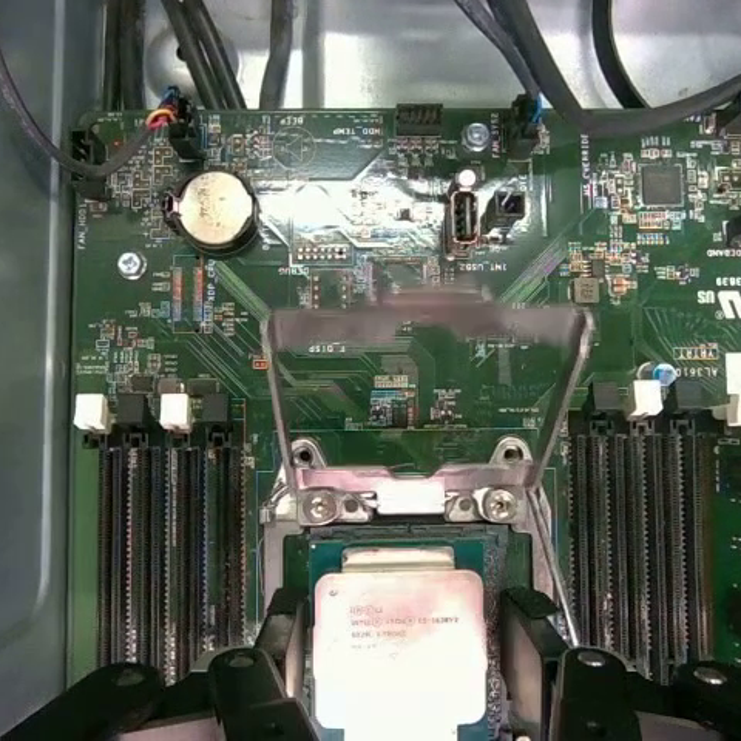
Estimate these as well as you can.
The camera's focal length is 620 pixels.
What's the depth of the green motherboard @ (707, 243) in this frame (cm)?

I'd say 16.9 centimetres.

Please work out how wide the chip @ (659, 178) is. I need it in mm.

My estimate is 11 millimetres.

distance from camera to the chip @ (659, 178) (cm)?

16.9 centimetres.

